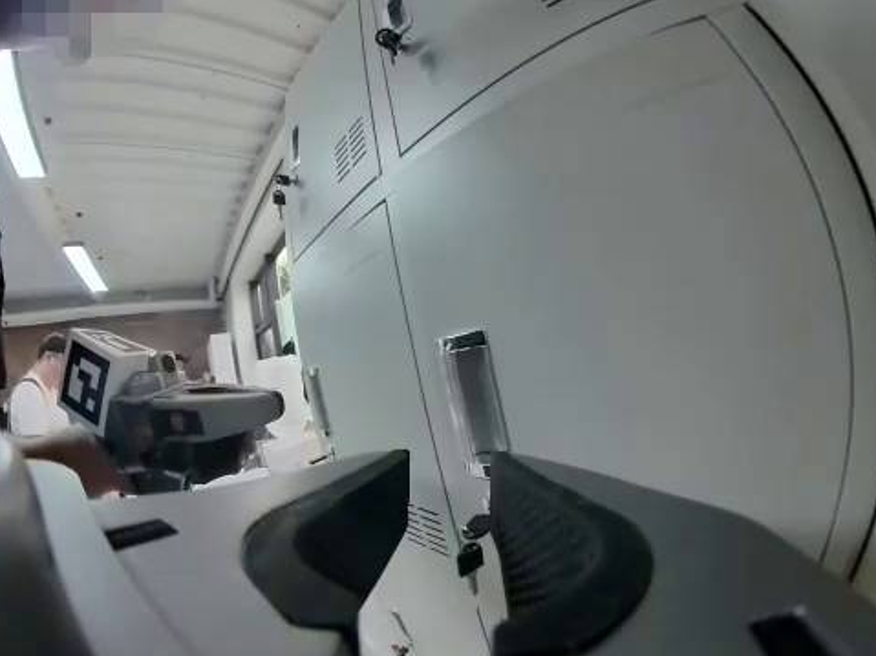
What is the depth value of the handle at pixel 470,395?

0.199 meters.

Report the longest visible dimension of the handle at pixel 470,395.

0.108 meters.

